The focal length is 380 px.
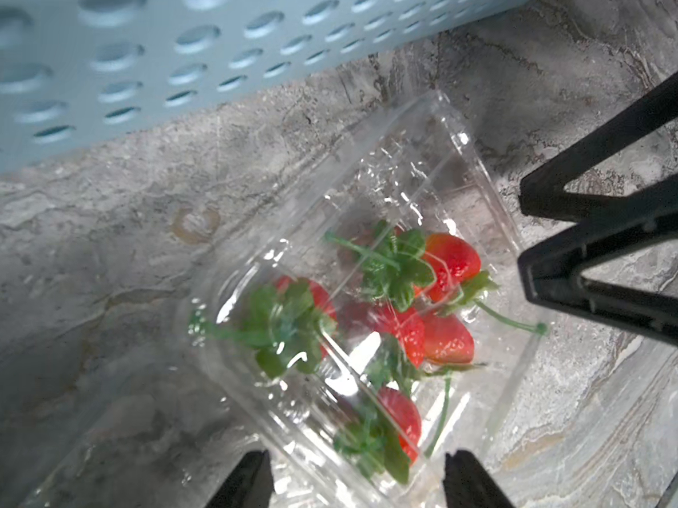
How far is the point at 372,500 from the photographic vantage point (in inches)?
5.58

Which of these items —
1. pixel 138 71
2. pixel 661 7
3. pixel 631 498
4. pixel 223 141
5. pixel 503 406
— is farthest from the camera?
pixel 661 7

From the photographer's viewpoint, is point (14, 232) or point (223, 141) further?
point (223, 141)

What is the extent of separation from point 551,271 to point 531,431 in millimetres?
108

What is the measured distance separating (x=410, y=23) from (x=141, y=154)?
0.325 ft

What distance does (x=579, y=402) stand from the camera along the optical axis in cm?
20.2

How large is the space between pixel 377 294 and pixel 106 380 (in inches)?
3.44

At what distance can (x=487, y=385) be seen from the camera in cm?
17.4

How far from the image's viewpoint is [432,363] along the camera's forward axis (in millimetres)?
142

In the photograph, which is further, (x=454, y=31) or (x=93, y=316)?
(x=454, y=31)

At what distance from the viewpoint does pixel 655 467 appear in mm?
231

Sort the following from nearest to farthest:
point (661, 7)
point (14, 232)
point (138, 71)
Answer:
point (138, 71)
point (14, 232)
point (661, 7)

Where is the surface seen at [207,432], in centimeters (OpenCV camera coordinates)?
(-4.1, 5.3, 12.4)

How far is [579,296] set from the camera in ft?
0.380

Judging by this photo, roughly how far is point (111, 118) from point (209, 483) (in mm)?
104

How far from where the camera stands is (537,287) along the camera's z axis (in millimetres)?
120

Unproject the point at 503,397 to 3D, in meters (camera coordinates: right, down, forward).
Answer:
(0.080, 0.065, 0.178)

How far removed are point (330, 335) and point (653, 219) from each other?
0.320 ft

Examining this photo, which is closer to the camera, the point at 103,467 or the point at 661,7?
the point at 103,467

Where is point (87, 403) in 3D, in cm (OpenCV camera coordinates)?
(-7.0, 3.9, 11.2)

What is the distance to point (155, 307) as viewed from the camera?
0.396 ft

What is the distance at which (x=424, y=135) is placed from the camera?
17.1cm
